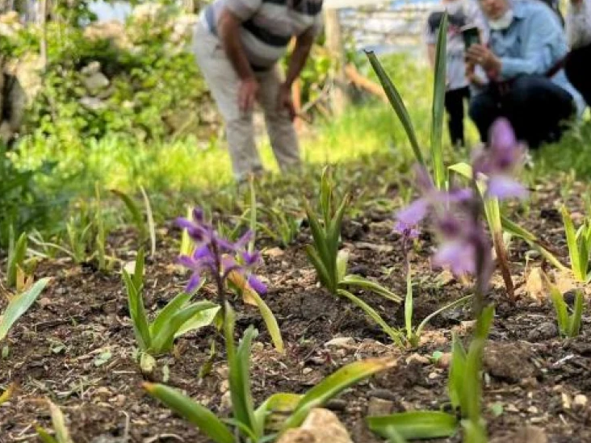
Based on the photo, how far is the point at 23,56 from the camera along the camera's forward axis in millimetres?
7408

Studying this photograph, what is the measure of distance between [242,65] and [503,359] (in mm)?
3253

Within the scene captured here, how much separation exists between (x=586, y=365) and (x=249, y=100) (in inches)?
131

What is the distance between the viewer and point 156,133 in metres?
7.43

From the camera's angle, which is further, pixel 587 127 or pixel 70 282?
pixel 587 127

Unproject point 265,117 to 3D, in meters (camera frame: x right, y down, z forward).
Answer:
(-0.17, -0.58, 4.75)

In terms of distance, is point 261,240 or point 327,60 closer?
point 261,240

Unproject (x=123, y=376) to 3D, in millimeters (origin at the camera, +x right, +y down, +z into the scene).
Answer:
(-255, 230, 1269)

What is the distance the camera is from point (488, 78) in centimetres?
436

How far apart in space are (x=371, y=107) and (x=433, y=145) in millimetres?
6920

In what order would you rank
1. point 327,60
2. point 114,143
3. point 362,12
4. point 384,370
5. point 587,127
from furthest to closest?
1. point 362,12
2. point 327,60
3. point 114,143
4. point 587,127
5. point 384,370

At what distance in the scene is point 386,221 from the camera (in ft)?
8.24

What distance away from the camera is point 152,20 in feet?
26.4

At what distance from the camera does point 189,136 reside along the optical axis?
23.3ft

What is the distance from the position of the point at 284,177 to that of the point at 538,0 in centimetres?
192

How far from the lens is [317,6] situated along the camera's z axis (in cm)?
415

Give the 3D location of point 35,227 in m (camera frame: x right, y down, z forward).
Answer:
(-0.81, 0.02, 2.65)

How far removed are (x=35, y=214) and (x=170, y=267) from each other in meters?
0.78

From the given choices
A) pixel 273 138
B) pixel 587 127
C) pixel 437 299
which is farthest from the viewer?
pixel 273 138

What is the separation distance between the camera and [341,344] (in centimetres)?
133

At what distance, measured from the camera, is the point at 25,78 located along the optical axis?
7.31 m

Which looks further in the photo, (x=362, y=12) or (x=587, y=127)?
(x=362, y=12)

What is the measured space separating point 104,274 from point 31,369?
736 millimetres
